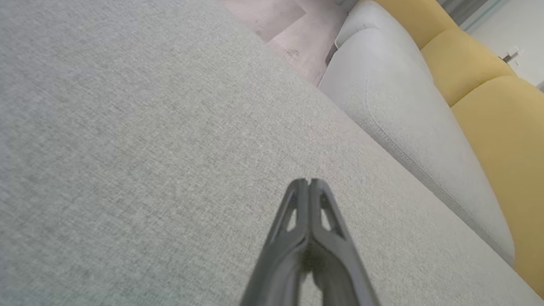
What's the distance to point (384, 52) from the camera position (cm)? Reply in plain English.
109.0 cm from the camera.

What's the distance to point (368, 127) from the camera position (cm)? Reply in plain English.
61.5 cm from the camera.

What's the distance to point (263, 278) from the camera position (cm)? Reply in plain English.
6.7 cm from the camera.

What's the distance to point (164, 274) from the camera position (cm)? Reply in plain English.
13.8 cm from the camera.

What's the distance to point (22, 229) from the camera position (cm)? Reply in plain English.
12.0 cm from the camera.

What's the distance to point (518, 11) from the camera position (cm)? Reply in plain English.
231.9 cm from the camera.

What distance separates point (255, 176) from the camera (cm)? Reply in plain English.
Roughly 20.6 cm.

